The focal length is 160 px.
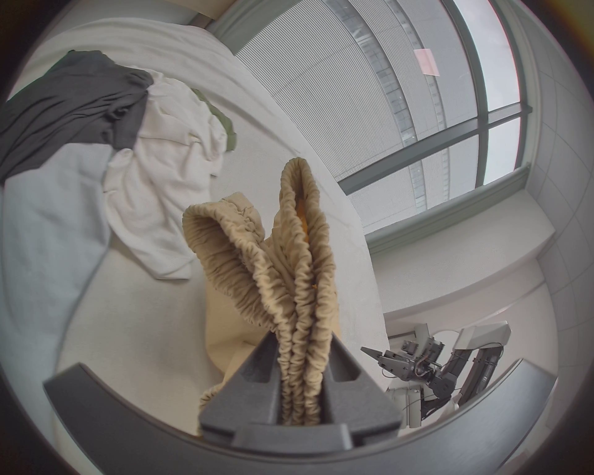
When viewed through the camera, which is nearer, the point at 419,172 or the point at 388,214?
the point at 419,172

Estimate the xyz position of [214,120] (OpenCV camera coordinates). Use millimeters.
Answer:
(-141, -202, 217)

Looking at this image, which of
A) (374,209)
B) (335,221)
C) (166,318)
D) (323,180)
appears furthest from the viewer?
(374,209)

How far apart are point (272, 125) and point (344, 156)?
33.71 inches

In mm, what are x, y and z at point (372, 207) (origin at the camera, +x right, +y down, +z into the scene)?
(766, -313, 1528)

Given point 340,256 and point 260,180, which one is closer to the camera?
point 260,180

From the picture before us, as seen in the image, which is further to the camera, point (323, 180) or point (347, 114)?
point (347, 114)

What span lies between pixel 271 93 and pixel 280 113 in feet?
1.088

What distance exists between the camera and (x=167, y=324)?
0.121 metres

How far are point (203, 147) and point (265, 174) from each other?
0.625ft

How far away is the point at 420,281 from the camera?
1476 millimetres

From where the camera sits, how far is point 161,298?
12.6cm

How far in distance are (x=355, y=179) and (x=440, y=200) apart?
3.496 feet

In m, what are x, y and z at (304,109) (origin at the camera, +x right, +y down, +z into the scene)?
(0.053, -0.870, 0.903)

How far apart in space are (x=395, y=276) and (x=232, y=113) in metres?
2.048

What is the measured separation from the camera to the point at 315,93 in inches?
32.21

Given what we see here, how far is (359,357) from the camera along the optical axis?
42.0 cm

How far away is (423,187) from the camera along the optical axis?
4.246ft

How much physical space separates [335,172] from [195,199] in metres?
1.333

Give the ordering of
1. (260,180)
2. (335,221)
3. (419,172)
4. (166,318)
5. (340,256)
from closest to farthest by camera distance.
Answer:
(166,318), (260,180), (340,256), (335,221), (419,172)

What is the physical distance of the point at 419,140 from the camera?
1.010m

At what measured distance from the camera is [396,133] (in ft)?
3.276

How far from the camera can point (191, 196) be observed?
0.548 ft
